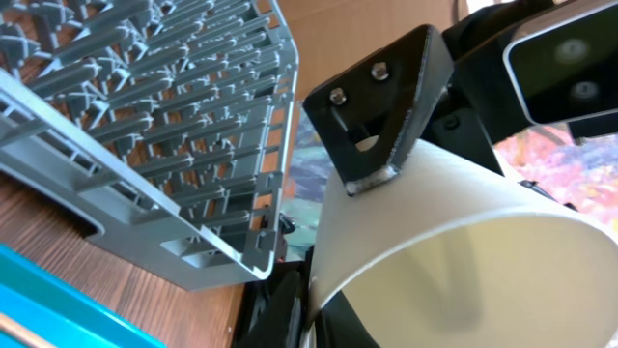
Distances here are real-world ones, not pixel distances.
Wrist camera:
Q: Tell me how far it is between the spot at pixel x=307, y=124 and the spot at pixel x=146, y=218. Roughly is fine.
A: 72cm
Q: Tell me how far it is between the spot at pixel x=507, y=264 and the spot at pixel x=218, y=157. Roughly is fine.
A: 31cm
Q: Tell me how far it is between the spot at pixel x=580, y=58 and the spot at pixel x=598, y=257. Roughly is fine.
A: 9cm
Q: How far is the spot at pixel x=307, y=124 from me, looking through this camera? Roughly is fine.
A: 94cm
Q: please estimate depth for the spot at pixel x=580, y=58
Roughly is fine.
A: 13cm
Q: Quick one: the spot at pixel x=146, y=218 or the spot at pixel x=218, y=157, which is farther out from the camera?
A: the spot at pixel x=218, y=157
